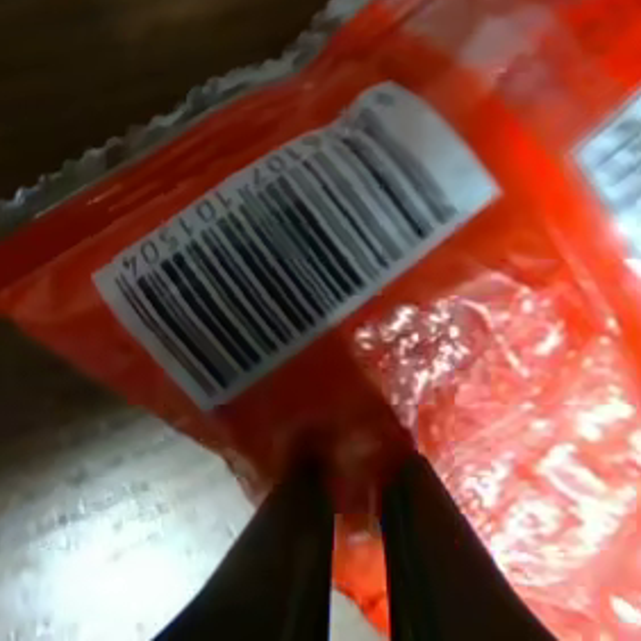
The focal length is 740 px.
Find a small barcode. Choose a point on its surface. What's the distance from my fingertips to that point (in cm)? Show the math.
Where the fingertips would meet: pixel (343, 495), depth ≈ 9.5 cm
Small barcode: pixel (267, 262), depth ≈ 8.3 cm
Forward = object depth − fingertip depth = 8.3 − 9.5 = -1.2 cm
Right of the fingertips ≈ -0.8 cm
Down from the fingertips ≈ -3.1 cm
Total distance = √(forward² + right² + down²) = √((-1.2)² + (-0.8)² + (-3.1)²) = 3.4 cm
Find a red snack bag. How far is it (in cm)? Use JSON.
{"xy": [460, 239], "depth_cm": 8.6}
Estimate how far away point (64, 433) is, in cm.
10.3
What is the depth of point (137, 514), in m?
0.109
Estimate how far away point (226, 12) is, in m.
0.104
